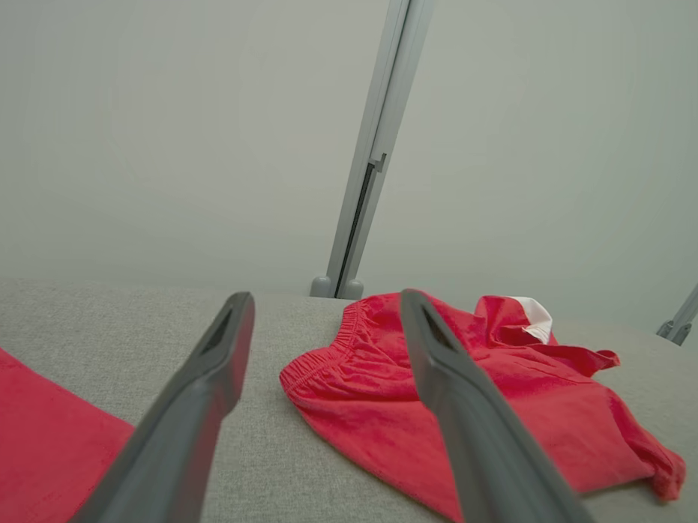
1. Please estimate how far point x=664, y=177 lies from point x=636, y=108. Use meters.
~0.197 meters
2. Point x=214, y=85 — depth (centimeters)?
Looks like 56.9 centimeters.
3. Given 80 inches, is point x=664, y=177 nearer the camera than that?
yep
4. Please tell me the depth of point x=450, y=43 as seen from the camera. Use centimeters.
Roughly 62.2 centimeters.
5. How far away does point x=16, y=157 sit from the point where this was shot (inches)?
That's 21.4 inches.
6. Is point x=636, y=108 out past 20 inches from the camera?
yep
